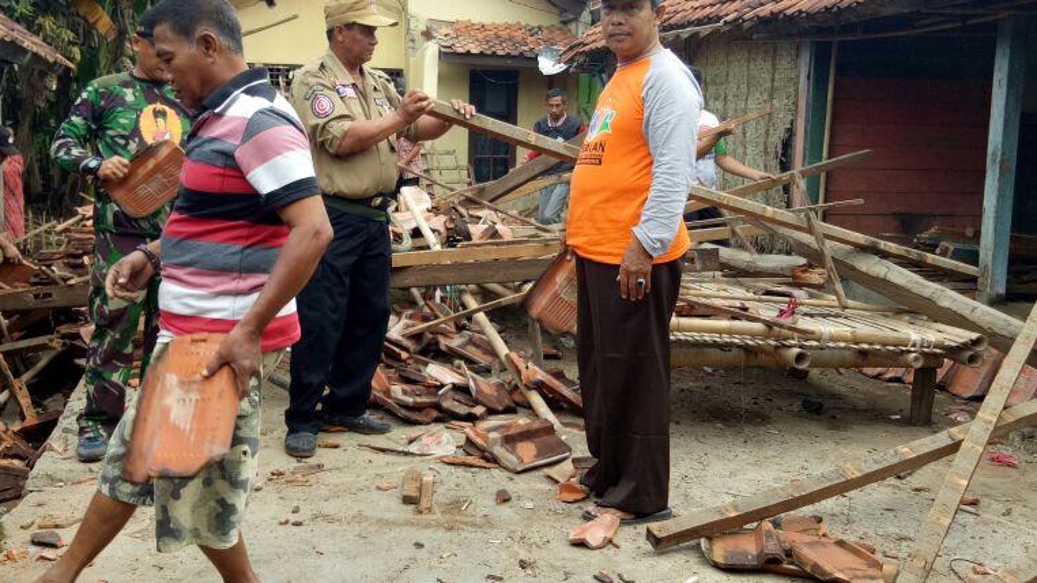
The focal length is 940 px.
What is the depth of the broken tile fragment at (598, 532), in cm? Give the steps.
Endpoints: (572, 545), (619, 513)
Actual size ≈ 20.7 cm
Apparent size = √((619 - 572)² + (545 - 513)²) = 57 px
Distance from the camera = focal length · actual size / apparent size = 940 · 20.7 / 57 = 341.4 cm
